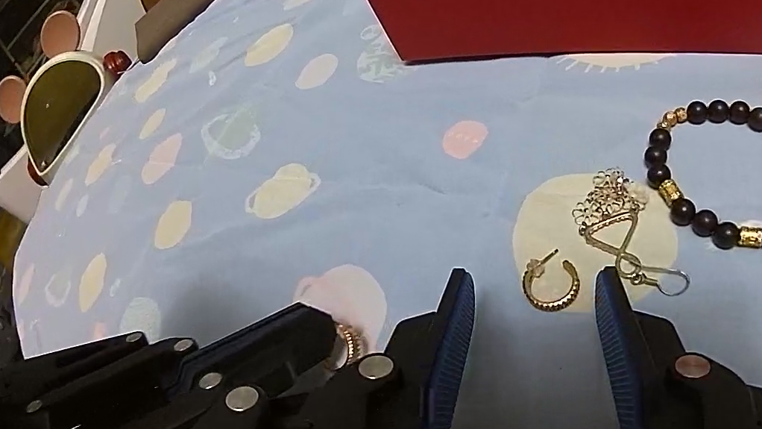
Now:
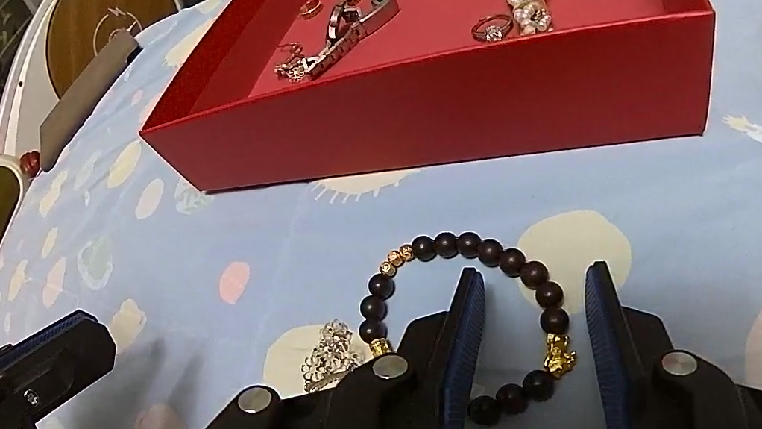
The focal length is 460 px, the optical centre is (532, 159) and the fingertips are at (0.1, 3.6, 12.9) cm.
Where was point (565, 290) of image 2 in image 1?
out of view
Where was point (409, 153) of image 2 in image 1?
[653, 39]
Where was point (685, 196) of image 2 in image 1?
out of view
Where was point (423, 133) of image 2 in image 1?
[667, 23]
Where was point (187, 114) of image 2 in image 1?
out of view
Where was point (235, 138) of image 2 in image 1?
[467, 2]
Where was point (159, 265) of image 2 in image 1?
[339, 130]
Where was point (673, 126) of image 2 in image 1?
out of view
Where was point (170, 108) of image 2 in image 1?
out of view
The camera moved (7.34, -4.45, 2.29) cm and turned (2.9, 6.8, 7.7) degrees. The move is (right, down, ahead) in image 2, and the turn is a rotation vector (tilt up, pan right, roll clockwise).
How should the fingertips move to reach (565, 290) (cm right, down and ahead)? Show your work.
In image 1: out of view, so can't triangulate
Depth by eye: about 12.7 cm
Right of the camera = (x - centre x) * depth / focal length = (565 - 532) * 12.7 / 460 = 0.9 cm
Down from the camera = (y - centre y) * depth / focal length = (290 - 159) * 12.7 / 460 = 3.6 cm
Offset = (right, down, depth) - fingertips = (0.9, 3.6, 12.7) - (0.1, 3.6, 12.9) = (0.8, 0.0, -0.2) cm
Between the fingers? yes
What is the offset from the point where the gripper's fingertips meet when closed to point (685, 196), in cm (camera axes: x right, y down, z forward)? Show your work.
In image 1: out of view, so can't triangulate
Depth by eye: about 13.6 cm
Right of the camera: about 4.7 cm
Down from the camera: about 1.1 cm
Offset = (right, down, depth) - fingertips = (4.7, 1.1, 13.6) - (0.1, 3.6, 12.9) = (4.6, -2.5, 0.7) cm
Between the fingers? no
